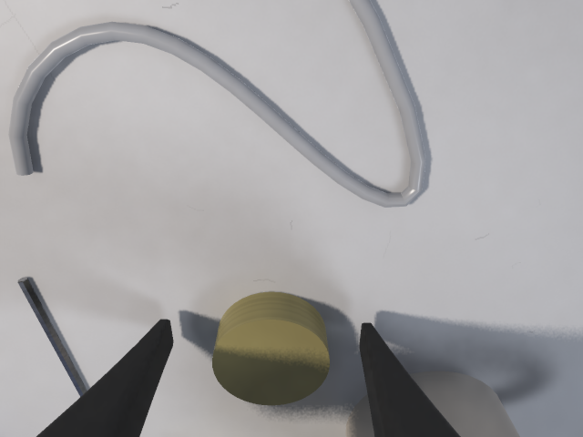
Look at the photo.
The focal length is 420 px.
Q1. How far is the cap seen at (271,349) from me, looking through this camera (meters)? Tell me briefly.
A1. About 0.134 m.

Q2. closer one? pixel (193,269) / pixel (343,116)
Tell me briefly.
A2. Looks like pixel (343,116).

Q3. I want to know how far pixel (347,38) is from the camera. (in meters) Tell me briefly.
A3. About 0.106 m.

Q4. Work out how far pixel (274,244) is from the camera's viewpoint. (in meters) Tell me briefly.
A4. 0.133 m.

